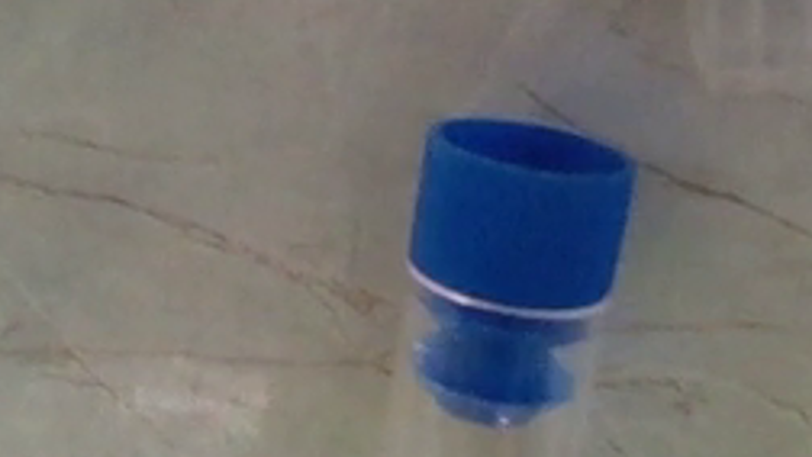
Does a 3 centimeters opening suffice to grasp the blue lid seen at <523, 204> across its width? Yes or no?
Yes
